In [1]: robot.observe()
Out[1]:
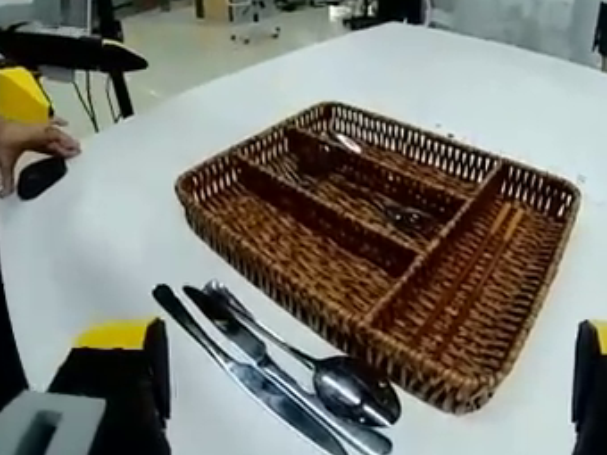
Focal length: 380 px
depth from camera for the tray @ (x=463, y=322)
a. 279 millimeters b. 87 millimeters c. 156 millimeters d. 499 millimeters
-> a
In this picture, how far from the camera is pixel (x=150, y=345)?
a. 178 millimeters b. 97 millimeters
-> b
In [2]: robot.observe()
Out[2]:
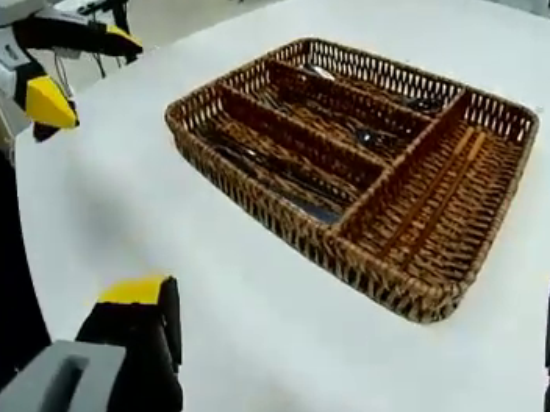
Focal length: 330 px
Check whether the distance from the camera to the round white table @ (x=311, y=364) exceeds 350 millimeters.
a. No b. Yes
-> a
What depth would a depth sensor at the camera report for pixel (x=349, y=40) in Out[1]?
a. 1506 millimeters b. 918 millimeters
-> b
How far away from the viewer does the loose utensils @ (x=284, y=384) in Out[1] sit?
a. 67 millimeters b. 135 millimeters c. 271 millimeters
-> c
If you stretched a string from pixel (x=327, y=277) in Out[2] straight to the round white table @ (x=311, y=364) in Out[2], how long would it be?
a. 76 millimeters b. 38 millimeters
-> a
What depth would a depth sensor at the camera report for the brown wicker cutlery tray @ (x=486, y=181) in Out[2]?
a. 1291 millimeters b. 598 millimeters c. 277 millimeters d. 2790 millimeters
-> c
